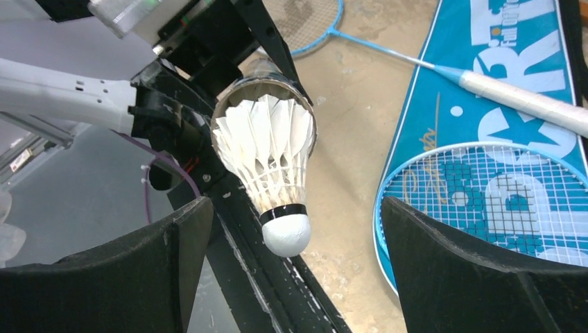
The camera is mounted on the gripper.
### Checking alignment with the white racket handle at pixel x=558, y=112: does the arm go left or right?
Right

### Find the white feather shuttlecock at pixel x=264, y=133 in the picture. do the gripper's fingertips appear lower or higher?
Lower

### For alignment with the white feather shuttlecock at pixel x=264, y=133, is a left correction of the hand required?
Yes

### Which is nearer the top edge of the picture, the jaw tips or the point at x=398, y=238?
The jaw tips

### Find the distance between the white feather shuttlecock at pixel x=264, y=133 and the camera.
6.5 in

